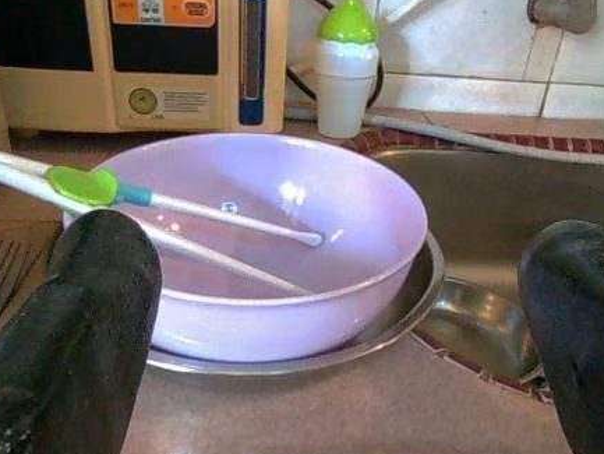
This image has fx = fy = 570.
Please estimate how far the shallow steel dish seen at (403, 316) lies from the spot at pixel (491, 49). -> About 43.3 cm
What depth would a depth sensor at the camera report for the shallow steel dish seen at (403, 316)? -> About 23.8 cm
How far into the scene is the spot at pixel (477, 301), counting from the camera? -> About 55.0 cm
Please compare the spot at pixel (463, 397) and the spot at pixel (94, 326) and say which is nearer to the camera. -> The spot at pixel (94, 326)
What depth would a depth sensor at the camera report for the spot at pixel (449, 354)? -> About 25.8 cm
